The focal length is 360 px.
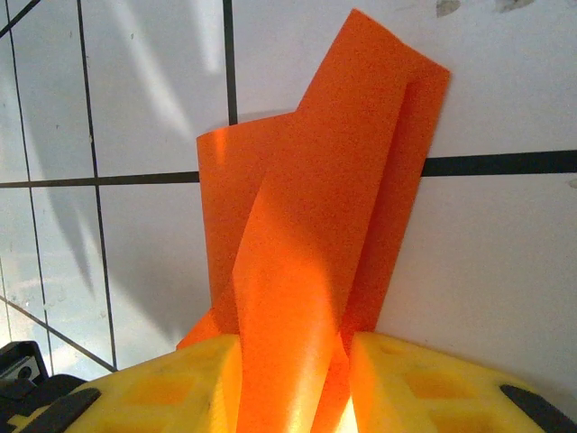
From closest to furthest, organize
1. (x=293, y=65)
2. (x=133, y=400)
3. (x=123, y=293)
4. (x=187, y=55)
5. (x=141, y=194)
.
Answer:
(x=133, y=400)
(x=293, y=65)
(x=187, y=55)
(x=141, y=194)
(x=123, y=293)

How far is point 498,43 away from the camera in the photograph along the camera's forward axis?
6.6 cm

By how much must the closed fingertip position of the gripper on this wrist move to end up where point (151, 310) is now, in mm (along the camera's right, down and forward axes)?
(-62, 5, 63)

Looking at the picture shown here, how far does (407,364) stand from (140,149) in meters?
0.128

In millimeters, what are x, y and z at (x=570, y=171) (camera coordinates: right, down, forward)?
(50, -9, 62)

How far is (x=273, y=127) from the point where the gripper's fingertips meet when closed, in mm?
60

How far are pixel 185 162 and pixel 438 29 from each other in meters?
0.090

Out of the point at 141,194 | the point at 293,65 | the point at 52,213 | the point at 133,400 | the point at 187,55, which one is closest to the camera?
the point at 133,400

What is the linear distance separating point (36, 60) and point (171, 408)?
0.750 feet

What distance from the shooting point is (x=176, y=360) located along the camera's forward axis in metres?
0.075

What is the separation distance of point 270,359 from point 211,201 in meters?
0.052

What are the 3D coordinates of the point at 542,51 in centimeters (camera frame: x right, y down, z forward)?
(4.5, -3.0, 6.2)

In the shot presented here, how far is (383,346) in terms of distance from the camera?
80 millimetres

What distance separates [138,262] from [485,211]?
14.0 cm

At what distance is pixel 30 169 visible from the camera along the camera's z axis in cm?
23.3

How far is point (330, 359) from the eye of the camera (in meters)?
0.086

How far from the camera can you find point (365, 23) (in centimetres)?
7.5

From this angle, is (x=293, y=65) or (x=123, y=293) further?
(x=123, y=293)

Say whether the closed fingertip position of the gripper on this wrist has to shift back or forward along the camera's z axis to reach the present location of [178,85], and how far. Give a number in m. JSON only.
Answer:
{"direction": "forward", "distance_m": 0.033}

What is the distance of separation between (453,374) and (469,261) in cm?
2.3

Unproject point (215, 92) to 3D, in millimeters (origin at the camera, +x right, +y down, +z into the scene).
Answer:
(-23, -41, 115)

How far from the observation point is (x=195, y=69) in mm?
120

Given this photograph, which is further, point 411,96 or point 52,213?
point 52,213

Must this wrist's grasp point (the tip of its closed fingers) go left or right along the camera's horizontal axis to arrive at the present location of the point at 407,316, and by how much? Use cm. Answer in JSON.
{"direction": "right", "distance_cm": 2.6}

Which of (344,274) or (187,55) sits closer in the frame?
(344,274)

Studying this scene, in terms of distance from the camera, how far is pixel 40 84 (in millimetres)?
205

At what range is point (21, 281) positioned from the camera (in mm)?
276
